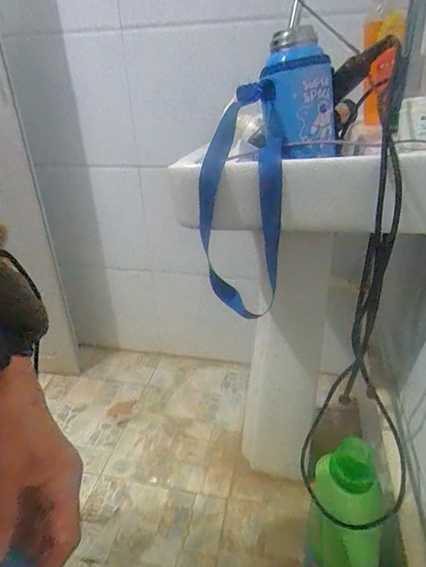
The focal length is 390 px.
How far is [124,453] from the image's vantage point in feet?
3.109

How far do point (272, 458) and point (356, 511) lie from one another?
349mm

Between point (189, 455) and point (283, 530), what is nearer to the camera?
point (283, 530)

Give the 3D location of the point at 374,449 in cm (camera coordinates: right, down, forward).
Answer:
(21.7, 22.5, 52.5)

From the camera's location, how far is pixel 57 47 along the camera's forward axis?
985 mm

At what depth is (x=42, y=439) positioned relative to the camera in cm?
24.8

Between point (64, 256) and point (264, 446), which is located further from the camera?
point (64, 256)

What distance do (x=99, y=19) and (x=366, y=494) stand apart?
1110 millimetres

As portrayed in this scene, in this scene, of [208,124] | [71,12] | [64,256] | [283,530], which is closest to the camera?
[283,530]

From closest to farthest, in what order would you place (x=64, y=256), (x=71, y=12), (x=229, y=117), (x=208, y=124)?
(x=229, y=117) < (x=208, y=124) < (x=71, y=12) < (x=64, y=256)

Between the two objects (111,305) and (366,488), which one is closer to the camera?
(366,488)

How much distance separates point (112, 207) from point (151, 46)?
0.421m

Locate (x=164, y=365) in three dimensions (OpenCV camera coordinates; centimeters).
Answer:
(-15.0, 25.6, 121.8)

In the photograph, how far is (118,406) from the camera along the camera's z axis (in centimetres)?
109.5

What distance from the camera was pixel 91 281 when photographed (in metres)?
1.218

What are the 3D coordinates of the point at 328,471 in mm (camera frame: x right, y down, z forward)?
(164, 267, 552)

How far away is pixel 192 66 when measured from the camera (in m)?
0.806

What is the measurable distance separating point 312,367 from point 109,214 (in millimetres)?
726

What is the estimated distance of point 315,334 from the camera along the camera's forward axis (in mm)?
669

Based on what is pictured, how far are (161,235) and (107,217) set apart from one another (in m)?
0.180

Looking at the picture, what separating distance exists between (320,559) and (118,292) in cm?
84.8

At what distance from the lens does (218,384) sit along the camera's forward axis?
114.3 cm

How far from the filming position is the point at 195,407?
106.4 centimetres
